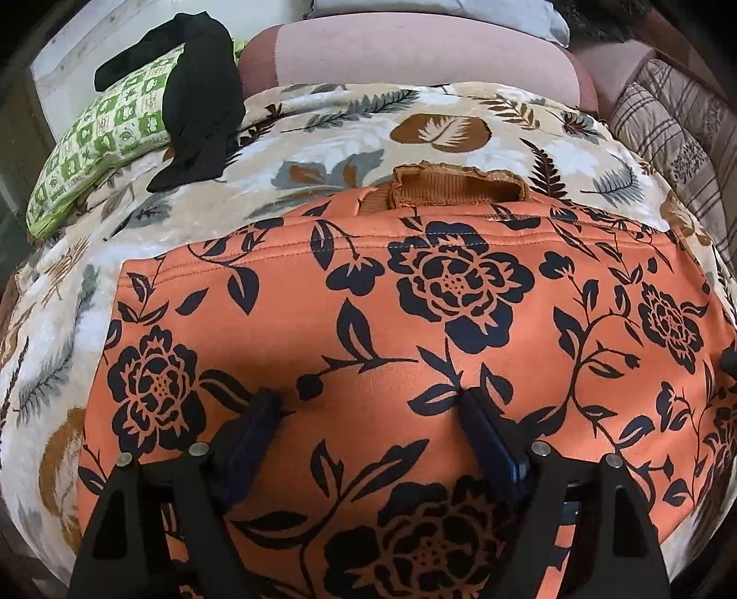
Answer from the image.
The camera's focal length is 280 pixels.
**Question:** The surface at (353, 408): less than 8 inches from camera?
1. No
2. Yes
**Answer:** 2.

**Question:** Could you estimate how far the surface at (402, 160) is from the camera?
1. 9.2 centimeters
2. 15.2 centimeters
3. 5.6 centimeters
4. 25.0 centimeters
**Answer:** 4.

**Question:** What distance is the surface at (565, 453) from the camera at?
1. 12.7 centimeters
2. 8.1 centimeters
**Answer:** 2.

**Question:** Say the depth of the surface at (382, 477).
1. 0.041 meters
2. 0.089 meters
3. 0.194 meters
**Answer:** 2.

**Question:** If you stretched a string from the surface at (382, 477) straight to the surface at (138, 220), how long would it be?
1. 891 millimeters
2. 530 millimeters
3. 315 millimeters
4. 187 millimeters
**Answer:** 3.

